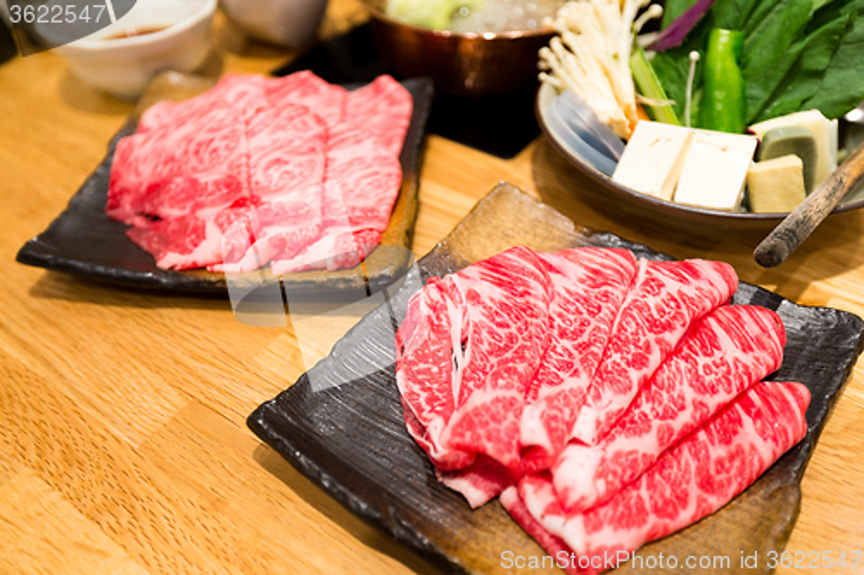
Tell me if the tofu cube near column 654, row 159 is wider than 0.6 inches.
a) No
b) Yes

b

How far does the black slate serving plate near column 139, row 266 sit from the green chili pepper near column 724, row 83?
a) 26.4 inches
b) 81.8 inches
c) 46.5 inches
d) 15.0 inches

d

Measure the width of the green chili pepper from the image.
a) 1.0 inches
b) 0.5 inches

a

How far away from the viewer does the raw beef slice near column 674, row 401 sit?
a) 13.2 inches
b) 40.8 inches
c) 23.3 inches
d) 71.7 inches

a

